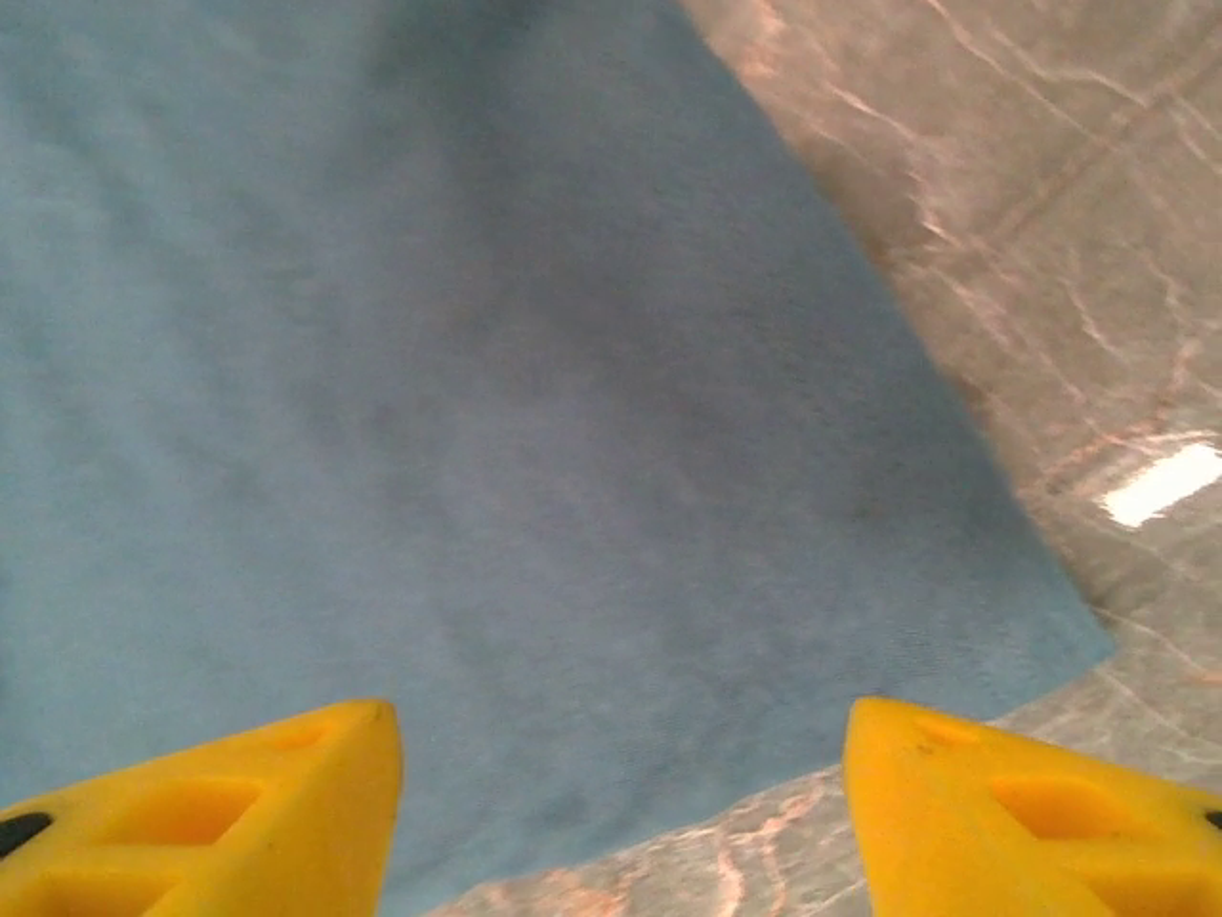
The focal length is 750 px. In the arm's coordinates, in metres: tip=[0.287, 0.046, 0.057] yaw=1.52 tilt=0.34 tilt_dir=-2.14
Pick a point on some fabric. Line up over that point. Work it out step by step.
Fabric: at (461, 377)
Where the gripper would land: (689, 589)
Error right in the image: about -0.041 m
Error up in the image: about 0.036 m
Image right, in the arm's axes = (cos(yaw), sin(yaw)) = (cos(1.52), sin(1.52)) = (0.051, 0.999)
Image up, in the arm's axes = (-sin(yaw), cos(yaw)) = (-0.999, 0.051)
Move = error right * image right + error up * image up = -0.041 * (0.051, 0.999) + 0.036 * (-0.999, 0.051) = (-0.038, -0.039) m
Goal = tip + move = (0.287, 0.046) + (-0.038, -0.039) = (0.249, 0.007) m
Distance to move = sqrt((-0.038)^2 + (-0.039)^2) = 0.054 m
Lined up before the move (within 0.02 m)? 0.054 >= 0.02, so no
